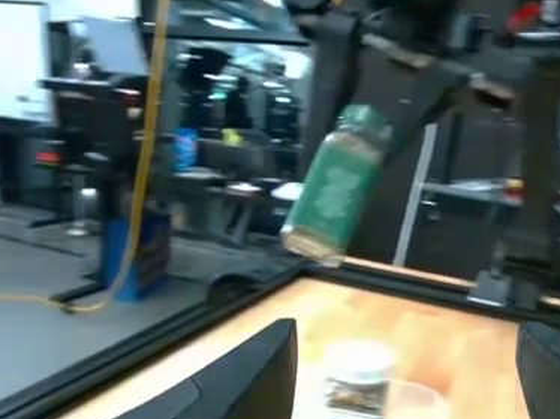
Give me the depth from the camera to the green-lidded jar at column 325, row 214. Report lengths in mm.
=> About 327 millimetres from the camera.
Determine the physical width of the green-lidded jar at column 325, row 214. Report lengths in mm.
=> Something like 45 millimetres.
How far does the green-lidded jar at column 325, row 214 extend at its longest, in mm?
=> It measures roughly 112 millimetres.
